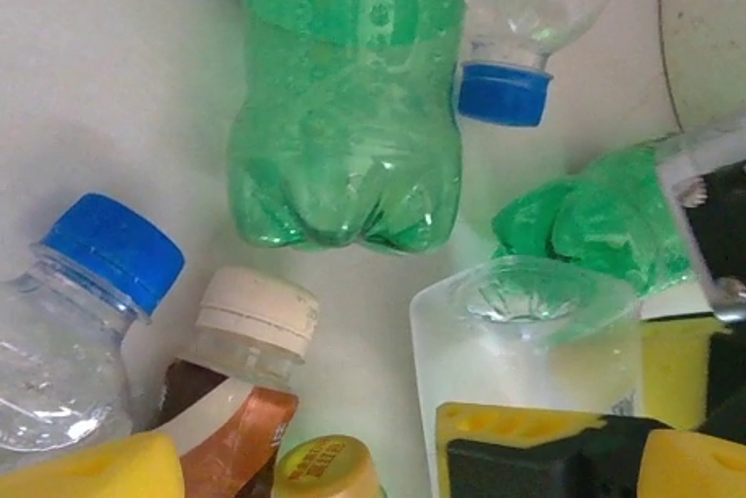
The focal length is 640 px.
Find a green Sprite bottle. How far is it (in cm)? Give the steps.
Location: (351, 49)
Edge pixels: (245, 40), (459, 44)
Size in pixels = √((459 − 245)² + (44 − 40)²) = 214 px
Physical size ≈ 5.5 cm
Distance from the camera = focal length × physical size ÷ size in pixels = 640 × 5.5 ÷ 214 = 16.4 cm
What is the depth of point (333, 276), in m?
0.216
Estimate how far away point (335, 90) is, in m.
0.152
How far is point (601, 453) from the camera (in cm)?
13.0
